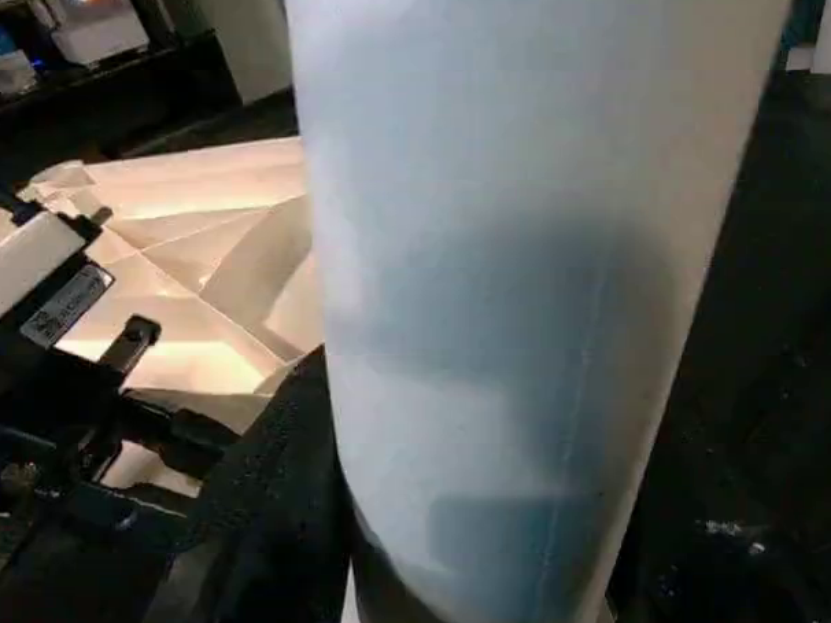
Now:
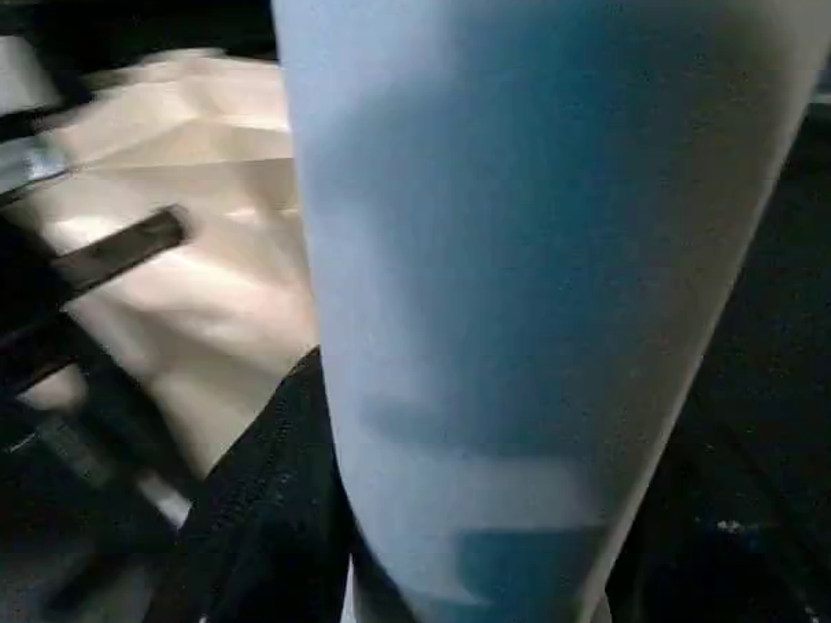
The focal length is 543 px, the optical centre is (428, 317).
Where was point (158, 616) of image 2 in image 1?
on the gripper
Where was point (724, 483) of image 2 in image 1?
on the gripper
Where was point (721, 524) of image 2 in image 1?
on the gripper
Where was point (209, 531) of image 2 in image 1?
on the gripper
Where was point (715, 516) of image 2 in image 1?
on the gripper
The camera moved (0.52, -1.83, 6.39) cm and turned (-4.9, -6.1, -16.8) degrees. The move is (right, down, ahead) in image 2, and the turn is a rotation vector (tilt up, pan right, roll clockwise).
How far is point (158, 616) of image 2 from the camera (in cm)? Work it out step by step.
Same point in image 1: it moves with the camera, so can't triangulate
Depth by eye: about 5.3 cm
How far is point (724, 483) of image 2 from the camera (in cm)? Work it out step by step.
Same point in image 1: it moves with the camera, so can't triangulate
Depth by eye: about 6.5 cm
